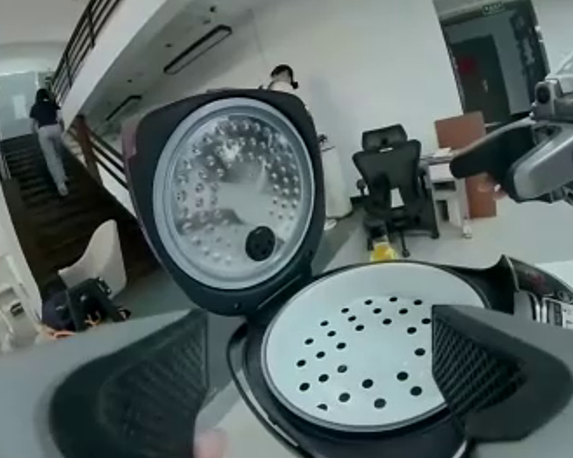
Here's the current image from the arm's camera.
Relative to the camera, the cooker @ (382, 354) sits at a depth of 0.26 m.
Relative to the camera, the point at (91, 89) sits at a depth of 2.72 m.
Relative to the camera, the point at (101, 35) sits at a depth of 2.21 m.
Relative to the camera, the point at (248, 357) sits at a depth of 0.28 m.
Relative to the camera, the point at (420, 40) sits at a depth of 1.79 m.
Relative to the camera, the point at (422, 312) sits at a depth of 0.29 m.
